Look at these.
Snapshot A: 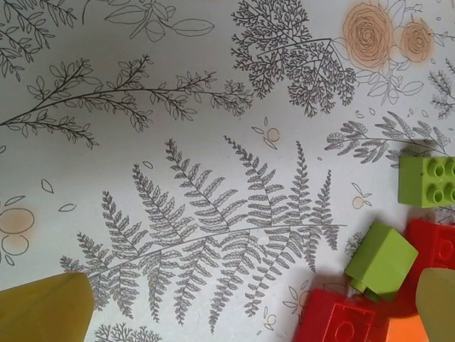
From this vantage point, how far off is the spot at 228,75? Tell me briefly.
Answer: Approximately 17.0 cm.
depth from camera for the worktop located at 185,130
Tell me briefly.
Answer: Approximately 16.5 cm.
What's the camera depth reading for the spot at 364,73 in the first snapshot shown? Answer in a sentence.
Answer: The camera is 19.9 cm from the spot at 364,73 in the first snapshot shown.
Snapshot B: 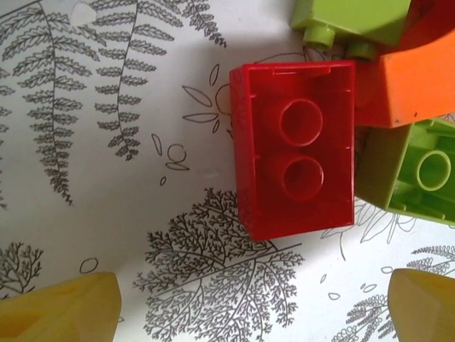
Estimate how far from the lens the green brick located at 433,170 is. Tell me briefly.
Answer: Close to 10.7 cm.
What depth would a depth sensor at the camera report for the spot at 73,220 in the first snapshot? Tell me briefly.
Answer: Looks like 15.1 cm.
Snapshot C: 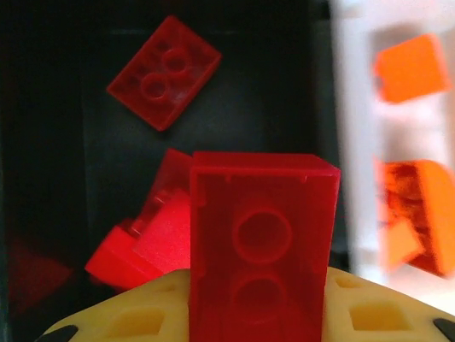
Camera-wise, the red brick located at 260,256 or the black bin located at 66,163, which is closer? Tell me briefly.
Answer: Going with the red brick.
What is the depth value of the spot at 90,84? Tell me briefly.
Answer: 18.0 cm.
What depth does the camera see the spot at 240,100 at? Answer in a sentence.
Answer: That's 18.9 cm.
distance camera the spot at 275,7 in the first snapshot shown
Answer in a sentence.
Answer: I'd estimate 17.6 cm.
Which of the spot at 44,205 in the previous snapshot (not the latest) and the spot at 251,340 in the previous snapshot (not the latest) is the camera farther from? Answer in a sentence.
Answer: The spot at 251,340 in the previous snapshot (not the latest) is farther.
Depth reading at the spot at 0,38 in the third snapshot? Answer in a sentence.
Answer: The camera is 10.9 cm from the spot at 0,38 in the third snapshot.
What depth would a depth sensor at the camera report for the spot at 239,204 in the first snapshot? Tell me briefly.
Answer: Roughly 17.7 cm.
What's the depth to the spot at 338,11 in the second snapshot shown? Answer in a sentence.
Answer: It's 9.2 cm away.
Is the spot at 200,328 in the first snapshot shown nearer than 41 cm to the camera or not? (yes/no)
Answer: yes
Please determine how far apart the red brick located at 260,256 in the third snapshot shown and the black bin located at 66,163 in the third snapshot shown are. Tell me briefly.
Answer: Around 12.0 cm.
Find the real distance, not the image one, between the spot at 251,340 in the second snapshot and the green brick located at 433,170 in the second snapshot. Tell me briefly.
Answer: roughly 8.9 cm
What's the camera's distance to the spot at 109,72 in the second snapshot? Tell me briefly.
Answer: Roughly 9.9 cm from the viewpoint.
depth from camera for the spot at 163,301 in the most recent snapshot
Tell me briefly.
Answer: Maybe 7.5 cm.
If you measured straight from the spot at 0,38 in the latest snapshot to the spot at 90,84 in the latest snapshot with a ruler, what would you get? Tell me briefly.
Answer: Straight line: 7.1 cm.
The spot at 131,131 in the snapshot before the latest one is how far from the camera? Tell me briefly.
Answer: Roughly 10.3 cm from the viewpoint.
